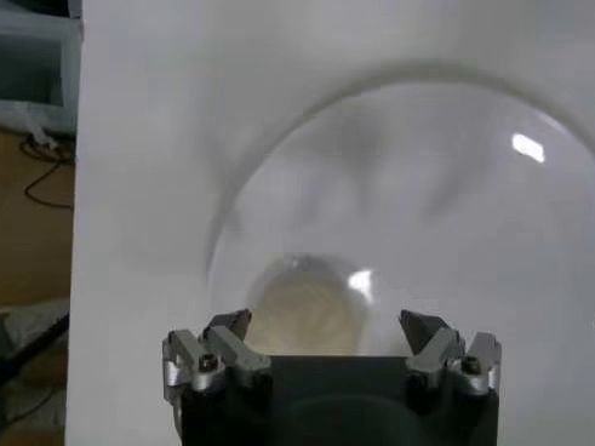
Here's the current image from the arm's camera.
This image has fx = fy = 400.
Question: Along the viewing direction, how far away is the plate at 461,206?
A: 0.30 m
B: 0.51 m
Answer: A

Question: What is the distance between the camera and point 96,216?
A: 2.03 m
B: 0.57 m
C: 1.07 m
D: 0.30 m
Answer: D

Question: Point 92,171 closer than 0.5 m to the lens?
A: No
B: Yes
Answer: B

Question: farther from camera: point 175,364 than point 6,182?
A: Yes
B: No
Answer: B

Question: How far is the plate at 461,206 away from point 269,170?
A: 0.48 m
B: 0.27 m
C: 0.15 m
Answer: C

Question: In this picture, how far from the camera is point 269,170?
A: 0.15 m
B: 0.53 m
C: 0.28 m
Answer: C

Question: Along the viewing direction, how far away is point 422,198?
A: 0.18 m
B: 0.11 m
C: 0.30 m
D: 0.07 m
Answer: C

Question: Is point 137,401 less than 0.2 m out from the lens?
A: No
B: Yes
Answer: A

